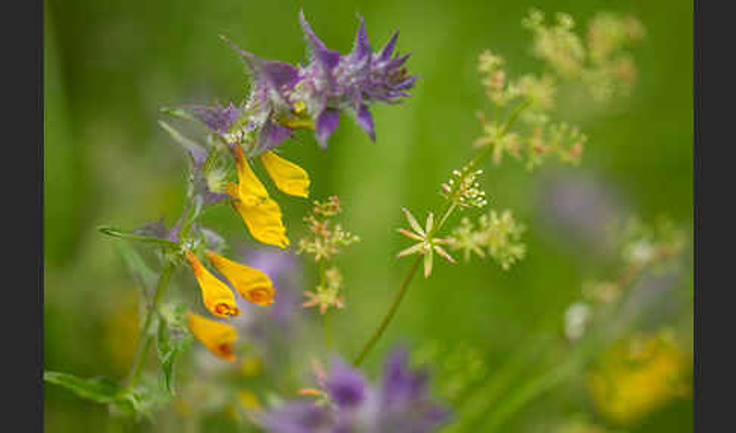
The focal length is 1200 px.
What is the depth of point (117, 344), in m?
0.388
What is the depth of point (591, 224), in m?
0.429
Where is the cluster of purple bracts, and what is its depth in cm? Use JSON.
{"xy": [312, 90], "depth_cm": 23.2}
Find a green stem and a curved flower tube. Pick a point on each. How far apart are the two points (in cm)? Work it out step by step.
Green stem: pixel (429, 235), depth: about 25.0 cm
Curved flower tube: pixel (246, 279), depth: about 24.6 cm
Difference across the image: about 3.9 cm
Depth difference = 25.0 - 24.6 = 0.4 cm
Straight-line distance = sqrt(difference across the image^2 + depth difference^2) = sqrt(3.9^2 + 0.4^2) = 3.9 cm
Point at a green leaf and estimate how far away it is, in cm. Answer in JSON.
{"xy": [171, 344], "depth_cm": 25.3}
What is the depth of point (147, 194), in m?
0.423
